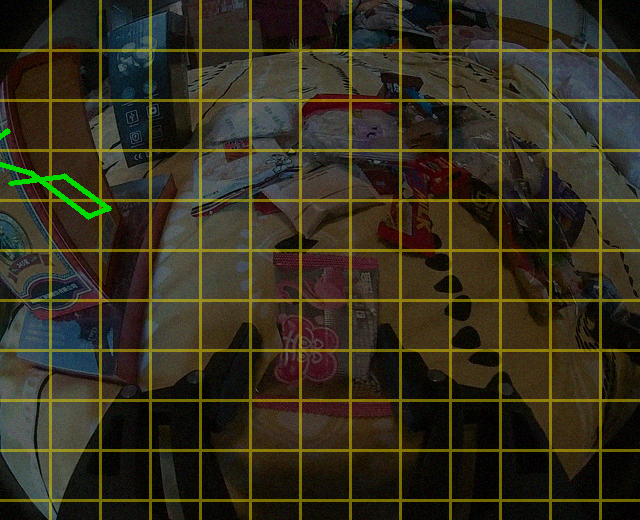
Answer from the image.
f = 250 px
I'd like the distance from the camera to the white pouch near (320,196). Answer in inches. 6.0
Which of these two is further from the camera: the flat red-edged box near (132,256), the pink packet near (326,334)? flat red-edged box
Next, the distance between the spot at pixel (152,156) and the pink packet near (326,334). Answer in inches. 10.8
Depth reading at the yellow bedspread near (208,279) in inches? 5.1
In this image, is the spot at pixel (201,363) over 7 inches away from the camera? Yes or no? No
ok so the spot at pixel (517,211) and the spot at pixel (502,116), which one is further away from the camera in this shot spot at pixel (502,116)
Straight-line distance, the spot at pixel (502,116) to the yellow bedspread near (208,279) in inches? 24.8
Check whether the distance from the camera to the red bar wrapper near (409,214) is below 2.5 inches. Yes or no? No
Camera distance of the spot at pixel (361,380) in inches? 3.7
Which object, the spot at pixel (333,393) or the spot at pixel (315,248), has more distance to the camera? spot at pixel (315,248)
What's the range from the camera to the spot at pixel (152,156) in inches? 8.5
